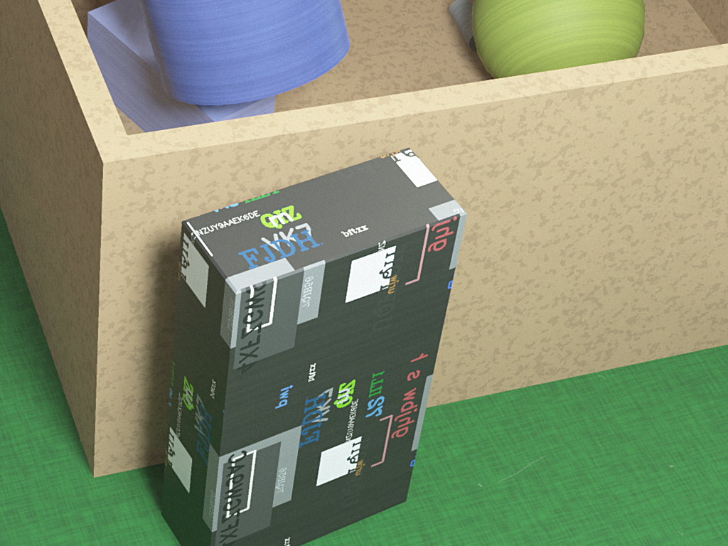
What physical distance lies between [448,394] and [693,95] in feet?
0.56

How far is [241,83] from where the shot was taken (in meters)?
0.84

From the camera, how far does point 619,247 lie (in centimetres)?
80.1

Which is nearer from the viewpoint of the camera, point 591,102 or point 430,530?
point 591,102

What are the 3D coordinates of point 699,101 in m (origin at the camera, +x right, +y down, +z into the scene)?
(0.129, -0.066, 0.753)

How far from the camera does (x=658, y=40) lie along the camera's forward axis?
102.6cm

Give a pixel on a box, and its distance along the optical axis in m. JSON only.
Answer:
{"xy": [306, 353], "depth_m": 0.685}

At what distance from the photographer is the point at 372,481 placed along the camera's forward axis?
76.9 cm

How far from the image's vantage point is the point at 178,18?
2.732 ft

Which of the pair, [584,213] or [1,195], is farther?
[1,195]

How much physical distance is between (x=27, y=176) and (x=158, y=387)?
11.4 centimetres

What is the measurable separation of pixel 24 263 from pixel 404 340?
216 mm

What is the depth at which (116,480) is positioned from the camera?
0.79 meters

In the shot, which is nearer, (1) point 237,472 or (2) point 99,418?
(1) point 237,472

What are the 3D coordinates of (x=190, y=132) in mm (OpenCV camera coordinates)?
(-60, -49, 681)

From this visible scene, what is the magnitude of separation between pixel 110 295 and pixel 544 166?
17.2 cm

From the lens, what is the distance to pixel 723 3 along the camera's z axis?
3.347ft

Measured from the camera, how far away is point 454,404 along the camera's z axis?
0.83 meters
